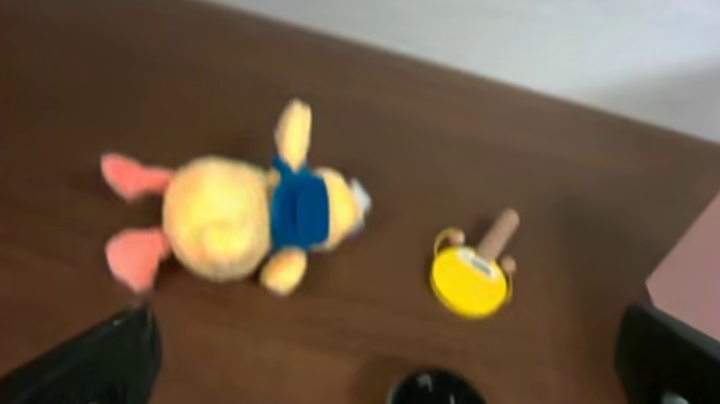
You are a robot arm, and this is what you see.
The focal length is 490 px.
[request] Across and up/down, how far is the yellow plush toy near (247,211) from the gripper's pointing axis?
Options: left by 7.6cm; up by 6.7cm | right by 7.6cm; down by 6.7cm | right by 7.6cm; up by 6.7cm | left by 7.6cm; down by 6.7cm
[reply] left by 7.6cm; down by 6.7cm
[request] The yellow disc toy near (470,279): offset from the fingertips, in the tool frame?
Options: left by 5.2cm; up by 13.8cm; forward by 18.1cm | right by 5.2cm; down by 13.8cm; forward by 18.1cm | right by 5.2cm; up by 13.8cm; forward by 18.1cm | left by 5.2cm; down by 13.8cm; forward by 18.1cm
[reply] right by 5.2cm; down by 13.8cm; forward by 18.1cm
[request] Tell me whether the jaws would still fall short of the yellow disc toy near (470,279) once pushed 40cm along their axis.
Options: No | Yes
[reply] No
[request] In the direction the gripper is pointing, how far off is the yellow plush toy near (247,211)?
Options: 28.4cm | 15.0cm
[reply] 15.0cm
